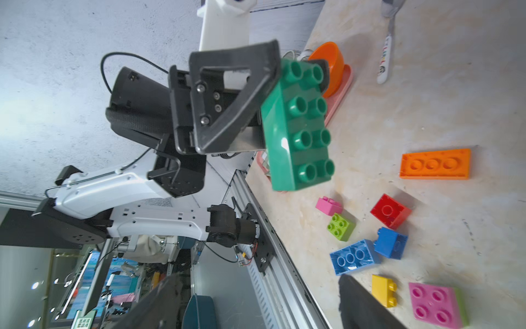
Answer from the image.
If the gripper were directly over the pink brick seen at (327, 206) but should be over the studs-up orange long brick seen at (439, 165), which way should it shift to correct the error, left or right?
Right.
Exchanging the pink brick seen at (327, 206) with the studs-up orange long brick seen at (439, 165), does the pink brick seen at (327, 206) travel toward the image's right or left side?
Right.
